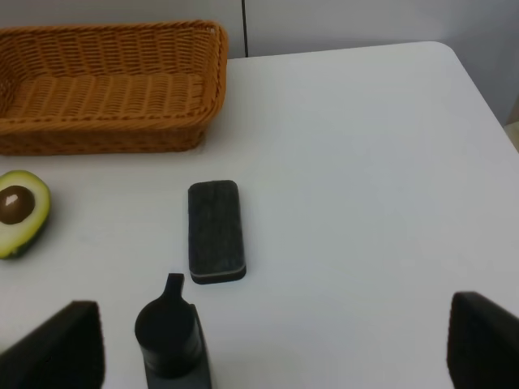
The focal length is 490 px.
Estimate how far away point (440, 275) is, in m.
0.423
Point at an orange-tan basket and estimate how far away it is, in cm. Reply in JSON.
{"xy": [107, 88], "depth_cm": 62.3}
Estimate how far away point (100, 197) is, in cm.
50.1
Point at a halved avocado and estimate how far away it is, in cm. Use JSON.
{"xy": [24, 194], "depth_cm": 44.5}
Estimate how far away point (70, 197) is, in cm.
50.2
